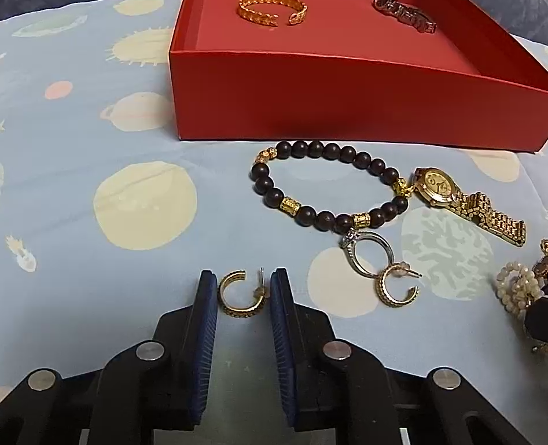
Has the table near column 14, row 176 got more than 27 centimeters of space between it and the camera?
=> no
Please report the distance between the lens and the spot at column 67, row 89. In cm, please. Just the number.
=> 19
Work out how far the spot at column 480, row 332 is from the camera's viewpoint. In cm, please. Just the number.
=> 13
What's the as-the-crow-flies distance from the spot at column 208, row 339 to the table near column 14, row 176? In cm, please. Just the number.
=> 13
